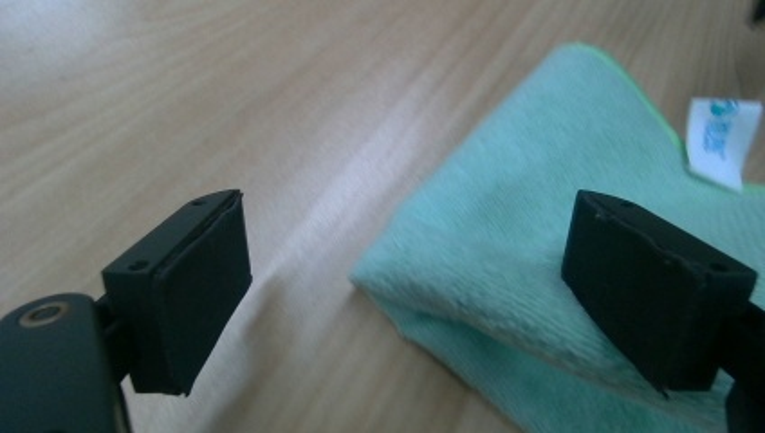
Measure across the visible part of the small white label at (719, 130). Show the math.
Actual span ≈ 2.8 cm
Edges: (707, 177), (728, 100)
Apparent span = sqrt((728 - 707)^2 + (177 - 100)^2) = 80 px
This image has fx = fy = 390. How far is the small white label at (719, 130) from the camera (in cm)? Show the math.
Distance from the camera = focal length * actual span / apparent span = 390 * 2.8 / 80 = 13.7 cm
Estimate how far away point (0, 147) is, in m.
0.130
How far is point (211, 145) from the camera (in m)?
0.141
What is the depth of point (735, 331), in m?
0.063
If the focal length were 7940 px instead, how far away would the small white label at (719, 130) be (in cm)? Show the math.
Distance from the camera = focal length * actual span / apparent span = 7940 * 2.8 / 80 = 277.9 cm
